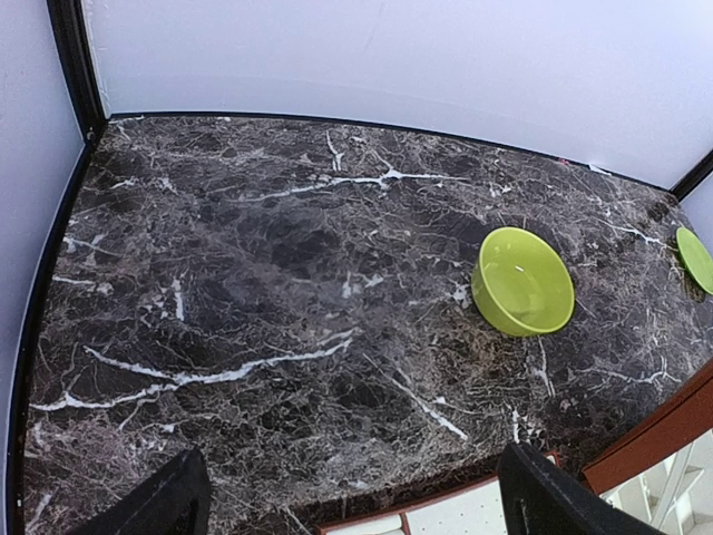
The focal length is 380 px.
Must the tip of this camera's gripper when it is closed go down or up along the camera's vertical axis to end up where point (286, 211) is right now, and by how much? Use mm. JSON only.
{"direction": "up", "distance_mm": 112}

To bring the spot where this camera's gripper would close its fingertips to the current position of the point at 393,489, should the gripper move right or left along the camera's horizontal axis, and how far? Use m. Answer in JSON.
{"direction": "right", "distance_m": 0.034}

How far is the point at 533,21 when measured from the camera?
37.4cm

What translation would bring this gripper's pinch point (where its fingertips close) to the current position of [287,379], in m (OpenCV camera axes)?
(-0.049, 0.033, 0.198)

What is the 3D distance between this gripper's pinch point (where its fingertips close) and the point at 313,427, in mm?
196

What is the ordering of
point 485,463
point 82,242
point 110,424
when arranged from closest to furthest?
1. point 110,424
2. point 485,463
3. point 82,242

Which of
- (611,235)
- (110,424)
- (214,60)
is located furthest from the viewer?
(611,235)

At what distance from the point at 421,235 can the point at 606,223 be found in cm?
34.7

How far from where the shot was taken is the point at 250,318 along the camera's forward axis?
0.310 metres

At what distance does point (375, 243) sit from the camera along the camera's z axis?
1.238ft

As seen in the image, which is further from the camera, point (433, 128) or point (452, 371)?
point (433, 128)

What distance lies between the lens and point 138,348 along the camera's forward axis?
274mm

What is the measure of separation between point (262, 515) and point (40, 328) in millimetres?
243

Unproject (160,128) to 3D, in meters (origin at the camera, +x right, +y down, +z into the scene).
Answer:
(-0.223, -0.168, 0.401)

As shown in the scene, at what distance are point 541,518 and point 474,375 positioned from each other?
0.884 ft

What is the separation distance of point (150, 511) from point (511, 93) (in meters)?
0.578

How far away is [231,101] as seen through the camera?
0.445m

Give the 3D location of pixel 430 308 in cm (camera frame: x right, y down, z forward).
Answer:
(7.8, 3.6, 35.3)

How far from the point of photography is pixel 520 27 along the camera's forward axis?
383 mm

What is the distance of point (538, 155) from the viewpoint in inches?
21.45

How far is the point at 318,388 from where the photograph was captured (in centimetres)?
29.2

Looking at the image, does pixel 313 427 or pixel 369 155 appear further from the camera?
pixel 369 155

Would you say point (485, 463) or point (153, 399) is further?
point (485, 463)

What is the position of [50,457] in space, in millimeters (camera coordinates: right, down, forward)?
(-229, 145, 208)

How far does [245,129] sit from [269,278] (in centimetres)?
20.3

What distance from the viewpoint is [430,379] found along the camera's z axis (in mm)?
316

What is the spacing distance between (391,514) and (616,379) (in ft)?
1.025
